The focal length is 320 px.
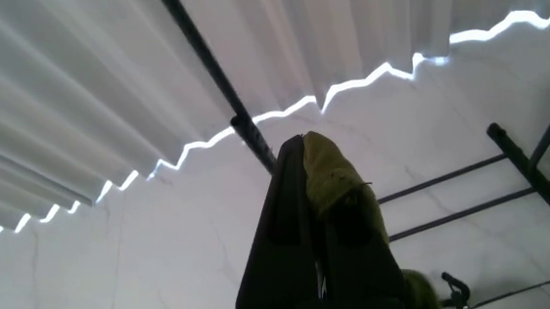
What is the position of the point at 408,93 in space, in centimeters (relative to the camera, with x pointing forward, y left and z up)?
(137.3, -58.9, 26.9)

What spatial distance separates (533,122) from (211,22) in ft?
4.004

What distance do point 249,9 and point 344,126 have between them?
629mm

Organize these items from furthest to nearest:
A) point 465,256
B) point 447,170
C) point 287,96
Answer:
point 287,96 > point 447,170 > point 465,256

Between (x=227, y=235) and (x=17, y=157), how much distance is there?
0.973m

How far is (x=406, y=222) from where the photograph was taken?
1095 millimetres

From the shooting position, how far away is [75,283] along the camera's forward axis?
1466 mm

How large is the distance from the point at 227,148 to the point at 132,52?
24.06 inches

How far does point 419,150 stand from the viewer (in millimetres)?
1223

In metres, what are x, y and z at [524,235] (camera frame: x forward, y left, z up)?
(0.951, -0.769, -0.249)

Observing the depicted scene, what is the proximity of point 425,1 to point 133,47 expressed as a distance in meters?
1.105

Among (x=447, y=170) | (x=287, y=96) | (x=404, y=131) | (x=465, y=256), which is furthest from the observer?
(x=287, y=96)

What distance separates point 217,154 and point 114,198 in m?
0.604

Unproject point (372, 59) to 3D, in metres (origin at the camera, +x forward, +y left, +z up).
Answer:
(1.404, -0.439, 0.428)

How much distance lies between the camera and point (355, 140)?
1.343m

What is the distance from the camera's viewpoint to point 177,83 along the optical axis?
130.2cm

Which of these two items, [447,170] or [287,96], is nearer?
[447,170]

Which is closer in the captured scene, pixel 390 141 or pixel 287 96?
pixel 390 141

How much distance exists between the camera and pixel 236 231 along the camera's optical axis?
1316mm

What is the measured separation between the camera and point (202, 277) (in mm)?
1262

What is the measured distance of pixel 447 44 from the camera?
1.338 metres

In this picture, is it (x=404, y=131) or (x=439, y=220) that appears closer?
(x=439, y=220)

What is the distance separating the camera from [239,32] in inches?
46.45
